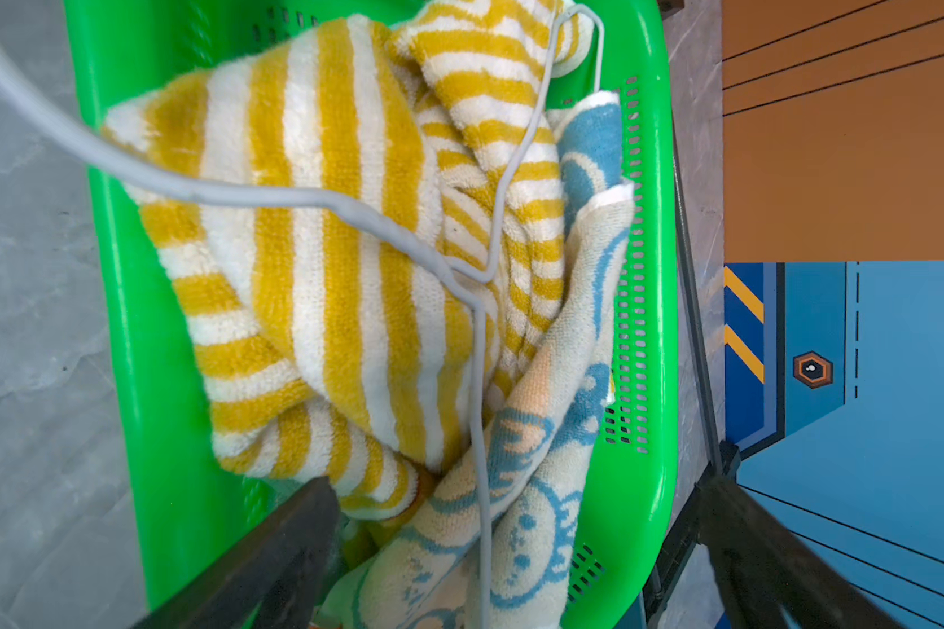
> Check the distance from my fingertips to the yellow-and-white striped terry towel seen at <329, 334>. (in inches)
About 2.4 in.
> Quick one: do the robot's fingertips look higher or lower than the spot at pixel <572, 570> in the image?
Higher.
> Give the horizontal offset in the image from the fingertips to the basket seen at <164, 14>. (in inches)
3.5 in to the left.
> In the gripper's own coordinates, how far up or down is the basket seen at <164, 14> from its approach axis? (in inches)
4.0 in up.
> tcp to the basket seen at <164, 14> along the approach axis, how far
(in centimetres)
About 4.7 cm.
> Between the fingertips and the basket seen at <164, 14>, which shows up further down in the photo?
The fingertips.
